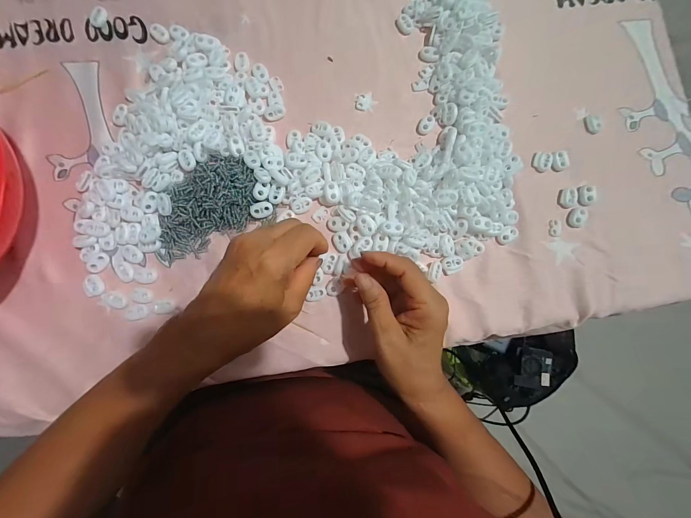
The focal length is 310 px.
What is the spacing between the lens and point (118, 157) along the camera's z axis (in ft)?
1.03

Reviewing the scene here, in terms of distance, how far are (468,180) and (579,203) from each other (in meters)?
0.13

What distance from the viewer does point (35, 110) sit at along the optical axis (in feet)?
1.06

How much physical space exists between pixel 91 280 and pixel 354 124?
31.4cm

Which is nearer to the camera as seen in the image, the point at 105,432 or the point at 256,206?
the point at 105,432

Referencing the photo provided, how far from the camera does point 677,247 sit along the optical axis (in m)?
0.33

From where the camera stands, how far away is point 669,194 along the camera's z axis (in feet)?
1.10

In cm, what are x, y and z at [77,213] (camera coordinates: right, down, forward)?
(-27.4, -4.7, 31.6)

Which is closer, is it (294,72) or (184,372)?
(184,372)

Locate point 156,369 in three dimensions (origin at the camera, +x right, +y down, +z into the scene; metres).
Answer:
(-0.133, 0.078, 0.218)

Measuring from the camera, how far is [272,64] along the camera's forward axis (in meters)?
0.34

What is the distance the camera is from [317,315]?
0.32 metres

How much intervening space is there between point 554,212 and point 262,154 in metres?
0.32

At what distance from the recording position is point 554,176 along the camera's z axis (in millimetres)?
333

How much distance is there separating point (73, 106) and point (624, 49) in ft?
2.01

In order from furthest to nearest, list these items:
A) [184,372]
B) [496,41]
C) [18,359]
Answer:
[496,41]
[18,359]
[184,372]

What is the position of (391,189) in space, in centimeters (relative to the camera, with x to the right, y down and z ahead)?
(4.7, -7.0, 31.1)

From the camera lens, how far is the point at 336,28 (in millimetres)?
348

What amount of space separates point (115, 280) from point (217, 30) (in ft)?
0.95

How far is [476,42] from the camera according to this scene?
330 mm

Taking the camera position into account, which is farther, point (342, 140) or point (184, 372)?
point (342, 140)

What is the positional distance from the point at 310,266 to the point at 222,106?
0.677 ft

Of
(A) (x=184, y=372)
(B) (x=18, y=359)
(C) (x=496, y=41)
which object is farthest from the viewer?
(C) (x=496, y=41)
